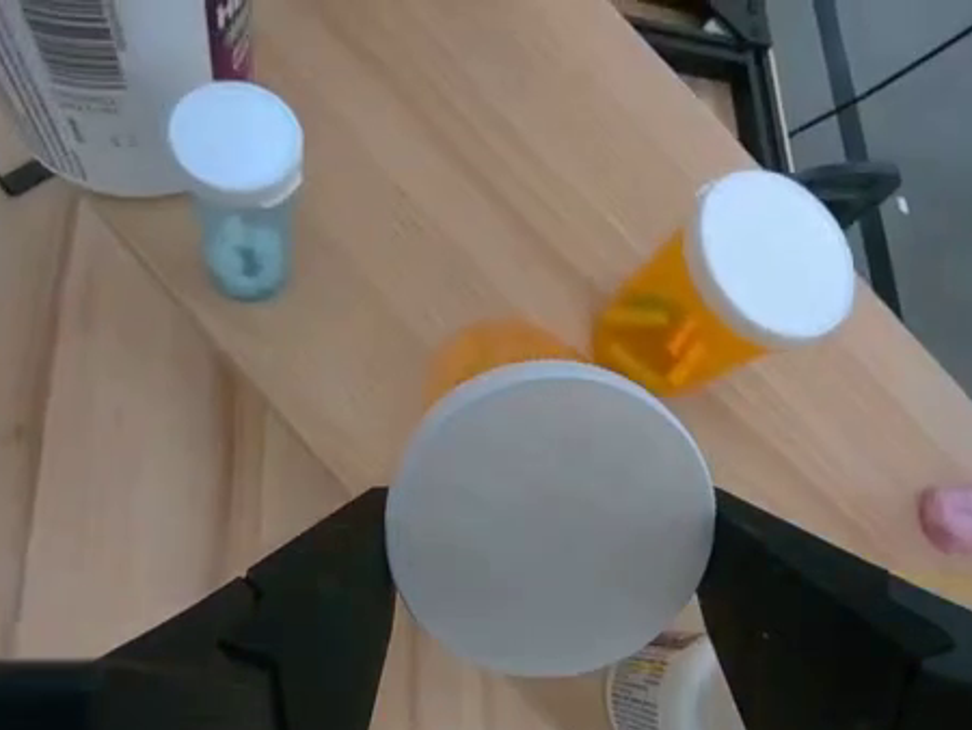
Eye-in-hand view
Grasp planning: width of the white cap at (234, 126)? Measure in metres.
The real-world width of the white cap at (234, 126) is close to 0.026 metres.

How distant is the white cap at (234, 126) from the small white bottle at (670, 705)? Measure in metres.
As the crow flies, the small white bottle at (670, 705) to the white cap at (234, 126) is 0.160 metres.

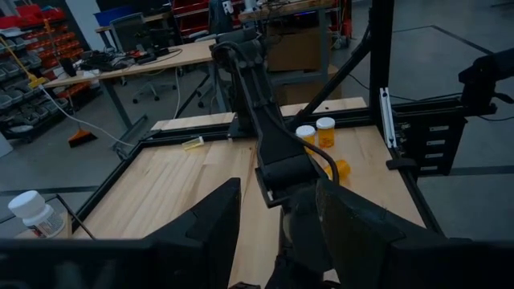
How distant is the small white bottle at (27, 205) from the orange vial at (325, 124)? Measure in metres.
As the crow flies, the orange vial at (325, 124) to the small white bottle at (27, 205) is 0.587 metres.

